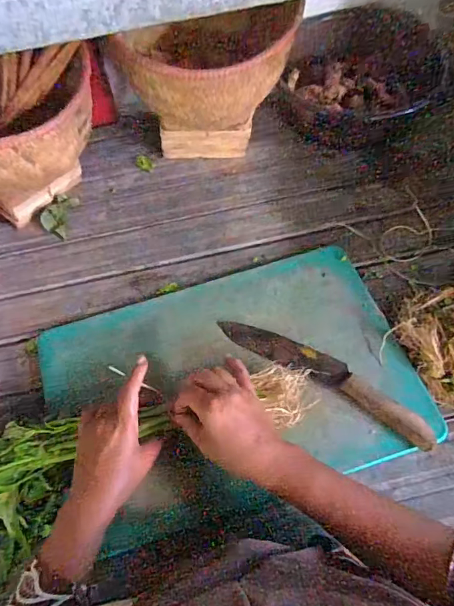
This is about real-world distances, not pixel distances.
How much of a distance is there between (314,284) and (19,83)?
47.8cm

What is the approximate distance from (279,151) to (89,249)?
1.164ft

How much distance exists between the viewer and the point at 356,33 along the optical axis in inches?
30.29

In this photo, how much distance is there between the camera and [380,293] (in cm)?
59.1

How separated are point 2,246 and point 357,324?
0.54m

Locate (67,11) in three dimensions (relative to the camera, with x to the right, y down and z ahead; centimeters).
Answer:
(-7.4, -13.3, 20.8)

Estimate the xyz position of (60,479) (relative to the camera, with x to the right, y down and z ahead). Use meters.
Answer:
(-0.182, 0.195, 0.440)

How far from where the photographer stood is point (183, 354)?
529mm

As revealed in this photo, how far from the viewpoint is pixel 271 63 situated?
0.58 m

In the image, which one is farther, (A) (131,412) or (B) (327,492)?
(A) (131,412)

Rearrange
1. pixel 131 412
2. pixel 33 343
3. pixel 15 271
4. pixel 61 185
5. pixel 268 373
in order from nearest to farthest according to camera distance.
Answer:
1. pixel 131 412
2. pixel 268 373
3. pixel 33 343
4. pixel 15 271
5. pixel 61 185

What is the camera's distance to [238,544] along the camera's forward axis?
15.52 inches

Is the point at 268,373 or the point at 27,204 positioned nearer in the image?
the point at 268,373

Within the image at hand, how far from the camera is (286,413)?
47.1 cm

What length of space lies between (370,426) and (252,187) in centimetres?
41.9

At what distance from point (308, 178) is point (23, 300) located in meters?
0.48

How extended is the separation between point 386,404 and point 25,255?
55.5 centimetres

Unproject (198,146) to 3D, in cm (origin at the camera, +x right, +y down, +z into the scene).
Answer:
(-4.8, -24.9, 72.5)

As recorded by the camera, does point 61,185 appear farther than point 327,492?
Yes

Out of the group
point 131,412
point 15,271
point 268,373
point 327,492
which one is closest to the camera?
point 327,492

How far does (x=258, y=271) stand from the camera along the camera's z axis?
591 millimetres

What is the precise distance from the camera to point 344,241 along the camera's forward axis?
0.64m

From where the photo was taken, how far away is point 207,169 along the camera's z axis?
729mm
